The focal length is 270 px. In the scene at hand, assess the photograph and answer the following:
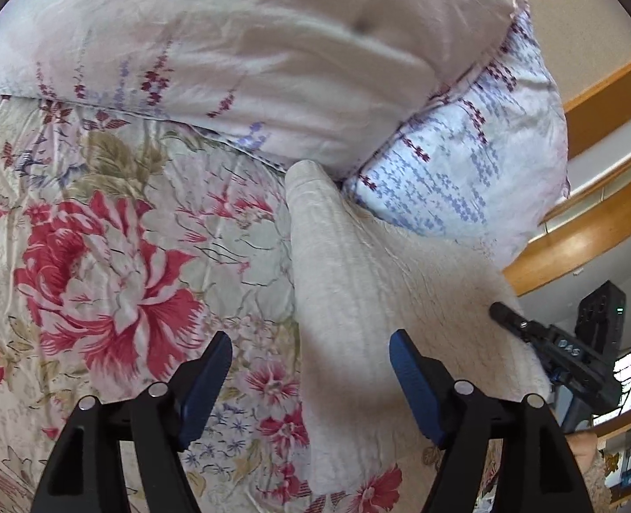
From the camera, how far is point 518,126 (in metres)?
0.248

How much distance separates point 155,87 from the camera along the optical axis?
0.442 ft

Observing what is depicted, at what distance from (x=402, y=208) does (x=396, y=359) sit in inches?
8.62

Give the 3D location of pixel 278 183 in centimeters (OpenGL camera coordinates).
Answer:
(-3.5, 6.9, -24.5)

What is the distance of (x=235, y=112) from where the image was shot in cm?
17.6

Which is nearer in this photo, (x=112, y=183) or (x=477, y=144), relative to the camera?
(x=112, y=183)

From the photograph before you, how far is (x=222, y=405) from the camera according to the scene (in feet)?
0.418

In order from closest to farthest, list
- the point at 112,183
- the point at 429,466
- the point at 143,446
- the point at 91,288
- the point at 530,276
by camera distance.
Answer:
the point at 143,446 < the point at 91,288 < the point at 112,183 < the point at 429,466 < the point at 530,276

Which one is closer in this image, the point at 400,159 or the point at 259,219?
the point at 259,219

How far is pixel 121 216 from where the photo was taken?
0.136 metres

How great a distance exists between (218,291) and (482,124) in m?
0.317

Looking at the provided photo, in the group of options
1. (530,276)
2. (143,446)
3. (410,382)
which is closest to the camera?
(143,446)

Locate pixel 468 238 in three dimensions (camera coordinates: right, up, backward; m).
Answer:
(0.209, 0.026, -0.328)

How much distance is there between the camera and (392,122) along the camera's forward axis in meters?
0.244

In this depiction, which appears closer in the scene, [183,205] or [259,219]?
[183,205]

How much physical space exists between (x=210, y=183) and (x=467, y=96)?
0.279 metres

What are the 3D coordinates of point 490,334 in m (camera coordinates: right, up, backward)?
(0.166, -0.071, -0.209)

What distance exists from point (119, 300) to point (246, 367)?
84 mm

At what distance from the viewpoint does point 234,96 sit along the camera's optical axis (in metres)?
0.163

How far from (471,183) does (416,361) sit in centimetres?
27.7

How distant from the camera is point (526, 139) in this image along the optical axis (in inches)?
10.27

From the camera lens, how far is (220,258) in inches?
6.70

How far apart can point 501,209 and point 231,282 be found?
1.172ft
